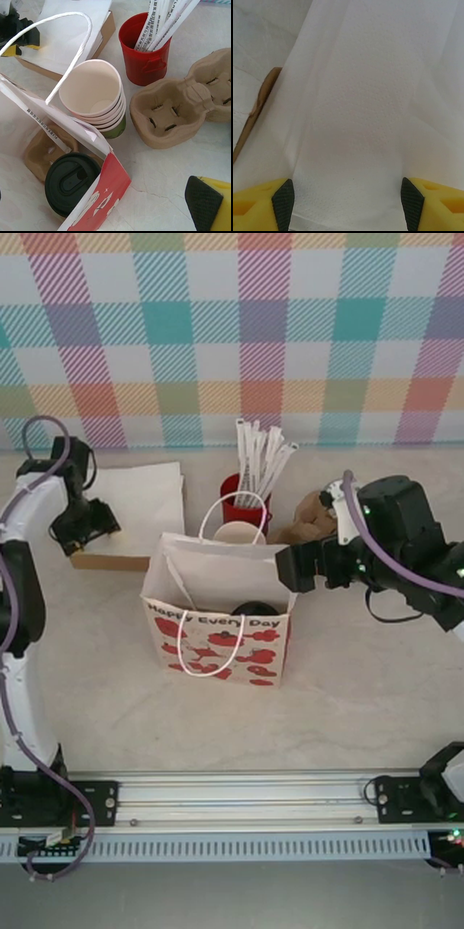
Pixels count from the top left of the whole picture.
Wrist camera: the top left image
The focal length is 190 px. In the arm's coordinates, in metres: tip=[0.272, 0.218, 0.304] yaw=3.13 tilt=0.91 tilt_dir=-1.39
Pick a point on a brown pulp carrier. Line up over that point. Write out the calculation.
Brown pulp carrier: pixel (39, 153)
Going straight down, the gripper lands at: (130, 198)
Offset right in the image ≈ -0.184 m
Offset up in the image ≈ 0.093 m
Image right, in the arm's axes = (cos(yaw), sin(yaw)) = (cos(3.13), sin(3.13)) = (-1.000, 0.012)
Image up, in the arm's axes = (-sin(yaw), cos(yaw)) = (-0.012, -1.000)
Move = offset right * image right + offset up * image up = -0.184 * (-1.000, 0.012) + 0.093 * (-0.012, -1.000) = (0.183, -0.095) m
Goal = tip + move = (0.272, 0.218) + (0.183, -0.095) = (0.455, 0.123) m
Distance to move = sqrt(0.183^2 + (-0.095)^2) = 0.206 m
Already lined up (within 0.02 m)? 0.206 >= 0.02, so no
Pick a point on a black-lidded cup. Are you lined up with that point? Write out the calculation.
Black-lidded cup: pixel (71, 182)
Going straight down, the gripper lands at: (130, 198)
Offset right in the image ≈ -0.070 m
Offset up in the image ≈ 0.018 m
Image right, in the arm's axes = (cos(yaw), sin(yaw)) = (cos(3.13), sin(3.13)) = (-1.000, 0.012)
Image up, in the arm's axes = (-sin(yaw), cos(yaw)) = (-0.012, -1.000)
Move = offset right * image right + offset up * image up = -0.070 * (-1.000, 0.012) + 0.018 * (-0.012, -1.000) = (0.070, -0.019) m
Goal = tip + move = (0.272, 0.218) + (0.070, -0.019) = (0.342, 0.199) m
Distance to move = sqrt(0.070^2 + (-0.019)^2) = 0.073 m
Lined up (within 0.02 m)? 0.073 >= 0.02, so no
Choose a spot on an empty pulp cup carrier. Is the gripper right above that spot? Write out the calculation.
Empty pulp cup carrier: pixel (182, 106)
Going straight down, the gripper lands at: (130, 198)
Offset right in the image ≈ 0.106 m
Offset up in the image ≈ 0.140 m
Image right, in the arm's axes = (cos(yaw), sin(yaw)) = (cos(3.13), sin(3.13)) = (-1.000, 0.012)
Image up, in the arm's axes = (-sin(yaw), cos(yaw)) = (-0.012, -1.000)
Move = offset right * image right + offset up * image up = 0.106 * (-1.000, 0.012) + 0.140 * (-0.012, -1.000) = (-0.108, -0.139) m
Goal = tip + move = (0.272, 0.218) + (-0.108, -0.139) = (0.164, 0.079) m
Distance to move = sqrt((-0.108)^2 + (-0.139)^2) = 0.176 m
Lined up (within 0.02 m)? 0.176 >= 0.02, so no
